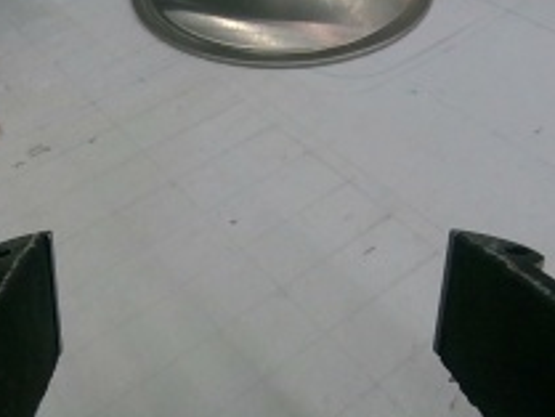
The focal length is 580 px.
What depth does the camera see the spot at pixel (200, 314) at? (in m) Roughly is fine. Roughly 0.17 m.
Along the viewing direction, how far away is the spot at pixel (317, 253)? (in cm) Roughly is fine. The camera is 19 cm from the spot at pixel (317, 253).
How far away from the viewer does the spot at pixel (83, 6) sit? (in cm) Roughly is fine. That's 28 cm.
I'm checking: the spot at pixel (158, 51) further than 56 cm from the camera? no
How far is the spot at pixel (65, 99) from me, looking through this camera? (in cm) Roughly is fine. The camera is 23 cm from the spot at pixel (65, 99).
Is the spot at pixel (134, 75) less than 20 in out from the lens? yes
